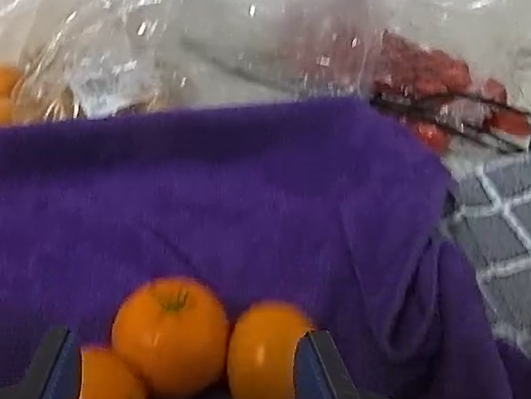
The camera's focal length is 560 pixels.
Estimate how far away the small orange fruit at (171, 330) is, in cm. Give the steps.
Actual size ≈ 4.2 cm
Edge pixels: (137, 290), (216, 382)
Apparent size = √((216 − 137)² + (382 − 290)²) = 121 px
Distance from the camera = focal length × actual size ÷ apparent size = 560 × 4.2 ÷ 121 = 19.4 cm
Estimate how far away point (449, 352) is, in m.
0.18
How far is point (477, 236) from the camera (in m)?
0.25
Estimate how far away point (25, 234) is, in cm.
27.6
